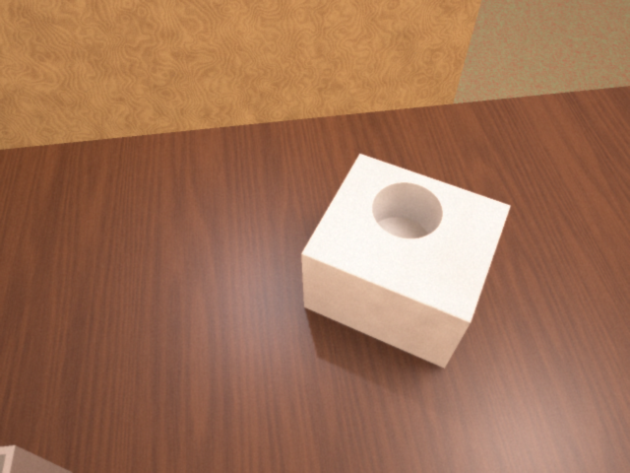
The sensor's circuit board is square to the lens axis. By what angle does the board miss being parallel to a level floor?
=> approx. 34°
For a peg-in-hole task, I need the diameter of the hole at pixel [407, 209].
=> approx. 38 mm
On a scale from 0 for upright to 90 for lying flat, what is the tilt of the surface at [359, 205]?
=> approx. 90°
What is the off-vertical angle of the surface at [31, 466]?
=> approx. 0°
